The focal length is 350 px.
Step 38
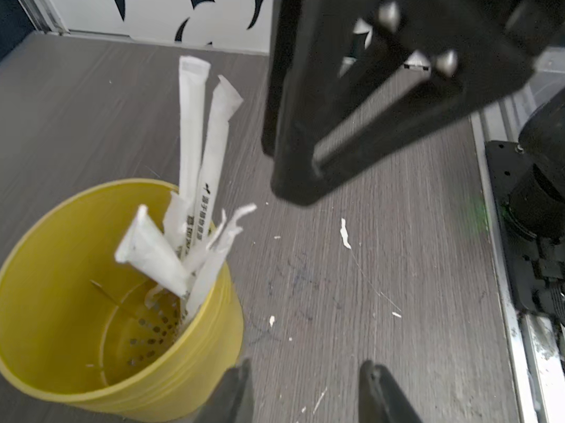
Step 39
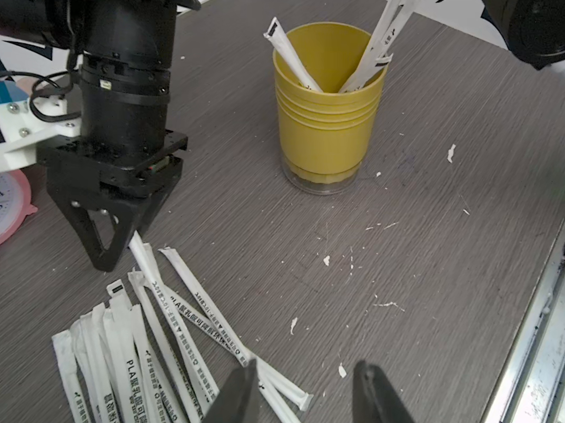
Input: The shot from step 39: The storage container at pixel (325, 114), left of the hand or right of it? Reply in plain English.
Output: Looks like right.
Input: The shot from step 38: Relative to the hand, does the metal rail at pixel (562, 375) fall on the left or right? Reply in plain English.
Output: From what I can see, right.
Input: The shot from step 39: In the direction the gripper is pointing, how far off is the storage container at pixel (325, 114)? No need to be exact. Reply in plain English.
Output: 0.27 m ahead.
